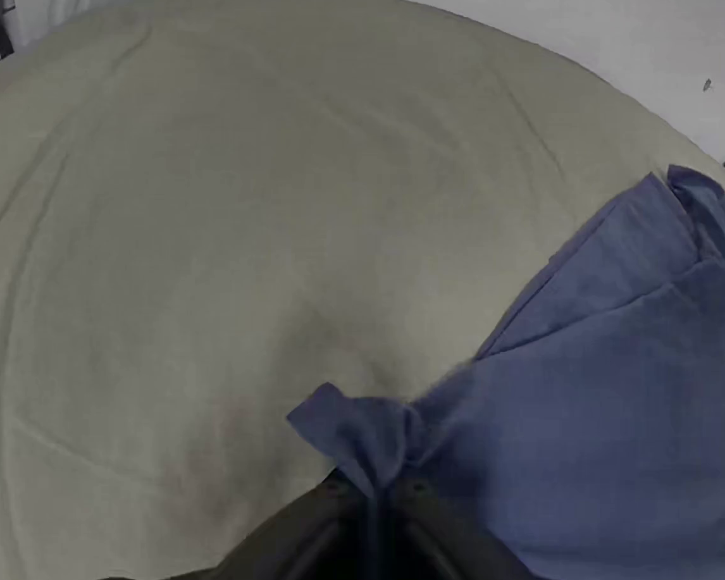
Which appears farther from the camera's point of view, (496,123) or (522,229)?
(496,123)

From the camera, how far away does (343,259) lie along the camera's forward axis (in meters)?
0.168

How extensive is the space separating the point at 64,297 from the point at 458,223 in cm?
20.9

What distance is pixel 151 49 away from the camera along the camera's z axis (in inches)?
11.78

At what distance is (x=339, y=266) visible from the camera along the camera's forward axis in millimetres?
165

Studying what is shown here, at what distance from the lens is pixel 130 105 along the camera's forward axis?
0.227 meters

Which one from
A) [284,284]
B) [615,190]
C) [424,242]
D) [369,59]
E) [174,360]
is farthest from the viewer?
[369,59]

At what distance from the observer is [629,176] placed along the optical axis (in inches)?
12.32

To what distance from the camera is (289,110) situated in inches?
9.41

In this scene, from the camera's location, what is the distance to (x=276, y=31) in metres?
0.355

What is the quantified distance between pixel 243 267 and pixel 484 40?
0.674m

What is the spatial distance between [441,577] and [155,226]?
186mm

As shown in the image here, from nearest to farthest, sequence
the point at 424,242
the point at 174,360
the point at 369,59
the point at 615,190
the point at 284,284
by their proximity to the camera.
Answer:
the point at 174,360 → the point at 284,284 → the point at 424,242 → the point at 615,190 → the point at 369,59

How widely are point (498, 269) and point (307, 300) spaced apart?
0.102 meters

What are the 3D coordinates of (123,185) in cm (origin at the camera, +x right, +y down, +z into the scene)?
(-14.0, -6.3, 17.6)

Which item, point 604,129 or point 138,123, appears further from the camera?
point 604,129

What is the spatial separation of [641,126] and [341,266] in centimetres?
70.7

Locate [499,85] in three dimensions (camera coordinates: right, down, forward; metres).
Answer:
(0.161, -0.251, 0.370)

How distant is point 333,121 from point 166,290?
163 millimetres

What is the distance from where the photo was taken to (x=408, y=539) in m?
0.071

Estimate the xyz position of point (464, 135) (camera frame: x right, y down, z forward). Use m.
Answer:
(0.079, -0.124, 0.261)

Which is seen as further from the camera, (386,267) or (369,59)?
(369,59)

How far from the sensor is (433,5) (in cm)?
75.7
